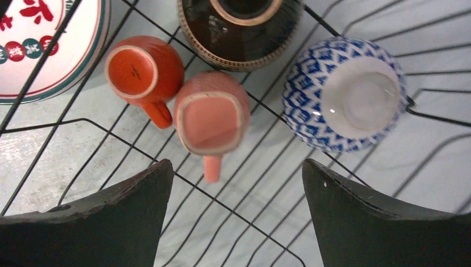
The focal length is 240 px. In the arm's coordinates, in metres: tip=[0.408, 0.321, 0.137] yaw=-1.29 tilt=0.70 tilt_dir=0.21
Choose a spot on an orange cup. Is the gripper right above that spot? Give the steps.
Orange cup: pixel (144, 69)
Where the gripper would land: (235, 155)
Offset right in the picture: about -0.066 m
Offset up in the picture: about 0.061 m
Picture right, in the arm's axes = (cos(yaw), sin(yaw)) = (cos(-1.29), sin(-1.29)) = (0.277, -0.961)
Picture up, in the arm's axes = (-sin(yaw), cos(yaw)) = (0.961, 0.277)
Move = offset right * picture right + offset up * picture up = -0.066 * (0.277, -0.961) + 0.061 * (0.961, 0.277) = (0.040, 0.080) m
Goal = tip + move = (0.408, 0.321) + (0.040, 0.080) = (0.448, 0.401) m
Distance to move = sqrt(0.040^2 + 0.080^2) = 0.089 m
Lined up (within 0.02 m)? 0.089 >= 0.02, so no
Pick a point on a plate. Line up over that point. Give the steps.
Plate: pixel (33, 18)
Where the gripper would land: (235, 155)
Offset right in the picture: about -0.184 m
Offset up in the picture: about 0.113 m
Picture right, in the arm's axes = (cos(yaw), sin(yaw)) = (cos(-1.29), sin(-1.29)) = (0.277, -0.961)
Picture up, in the arm's axes = (-sin(yaw), cos(yaw)) = (0.961, 0.277)
Move = offset right * picture right + offset up * picture up = -0.184 * (0.277, -0.961) + 0.113 * (0.961, 0.277) = (0.058, 0.208) m
Goal = tip + move = (0.408, 0.321) + (0.058, 0.208) = (0.466, 0.529) m
Distance to move = sqrt(0.058^2 + 0.208^2) = 0.216 m
Lined up already (within 0.02 m)? 0.216 >= 0.02, so no
